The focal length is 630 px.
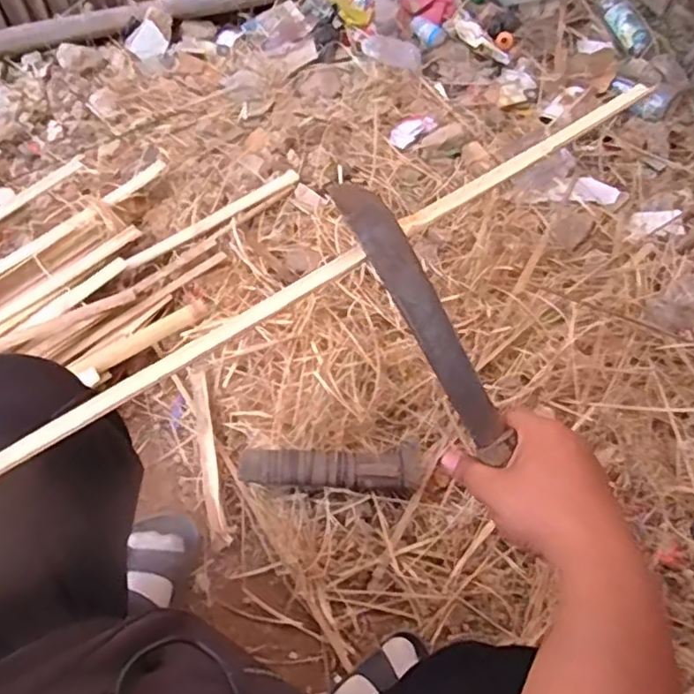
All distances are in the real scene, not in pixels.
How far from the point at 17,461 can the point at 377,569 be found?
1.663 ft

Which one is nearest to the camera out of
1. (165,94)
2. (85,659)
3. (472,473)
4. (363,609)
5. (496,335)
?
(85,659)

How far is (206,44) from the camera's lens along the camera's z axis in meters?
1.24

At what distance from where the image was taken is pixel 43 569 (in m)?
0.44

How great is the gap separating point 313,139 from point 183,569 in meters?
0.75

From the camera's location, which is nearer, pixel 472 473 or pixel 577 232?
pixel 472 473

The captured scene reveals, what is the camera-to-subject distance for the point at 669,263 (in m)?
1.00

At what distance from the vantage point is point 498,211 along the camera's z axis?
105.1 centimetres

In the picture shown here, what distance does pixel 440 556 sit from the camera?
81.5 cm

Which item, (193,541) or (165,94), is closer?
(193,541)

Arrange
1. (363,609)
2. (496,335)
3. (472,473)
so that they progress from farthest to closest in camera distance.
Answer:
(496,335) → (363,609) → (472,473)

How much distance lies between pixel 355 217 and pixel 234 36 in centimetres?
100.8

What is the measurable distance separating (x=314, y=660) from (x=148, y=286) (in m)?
0.56

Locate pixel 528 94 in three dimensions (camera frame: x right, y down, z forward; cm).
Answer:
(34.3, -47.9, 118.2)

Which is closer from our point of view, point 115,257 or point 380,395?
point 380,395

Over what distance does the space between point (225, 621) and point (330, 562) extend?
144 millimetres

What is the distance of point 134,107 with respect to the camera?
115.2cm

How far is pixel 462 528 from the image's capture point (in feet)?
2.69

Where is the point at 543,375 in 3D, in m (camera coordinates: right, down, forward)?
(0.277, 0.040, 0.886)

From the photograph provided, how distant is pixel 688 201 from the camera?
3.553ft

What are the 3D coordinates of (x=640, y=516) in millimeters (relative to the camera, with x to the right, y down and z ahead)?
(387, 224, 834)

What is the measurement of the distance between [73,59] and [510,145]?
816 mm

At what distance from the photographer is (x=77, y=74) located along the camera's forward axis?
1.15 m
